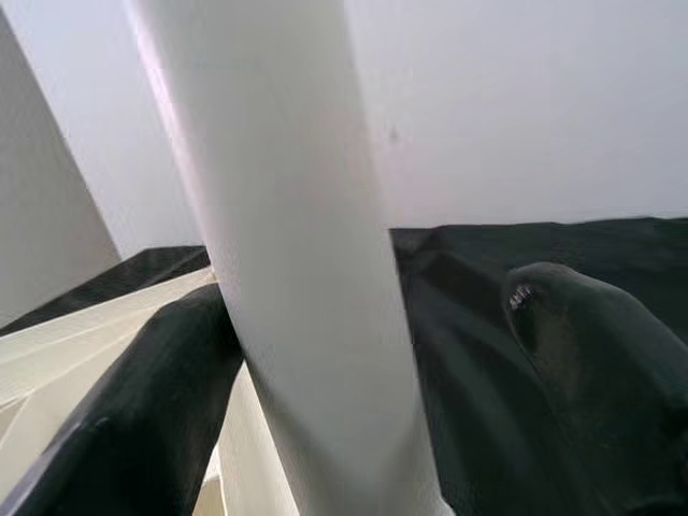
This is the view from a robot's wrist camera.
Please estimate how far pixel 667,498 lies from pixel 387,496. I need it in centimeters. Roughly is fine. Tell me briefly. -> The distance from pixel 667,498 to pixel 387,496 is 5 cm.
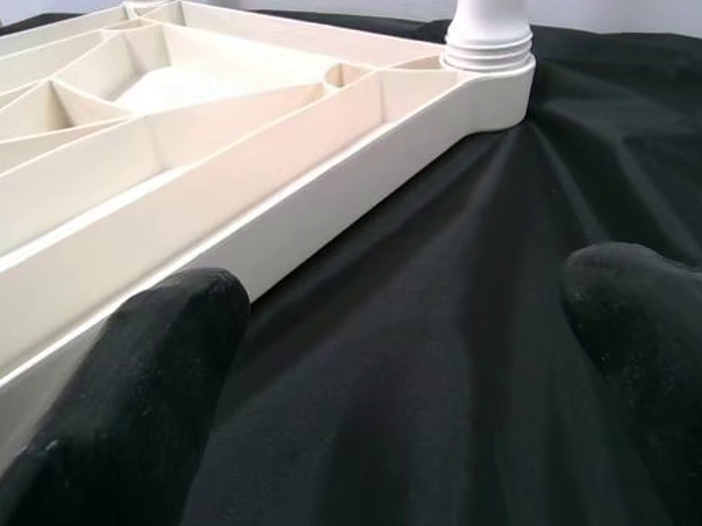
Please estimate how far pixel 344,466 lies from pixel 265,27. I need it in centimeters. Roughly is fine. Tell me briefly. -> The distance from pixel 344,466 to pixel 265,27 is 32 cm.
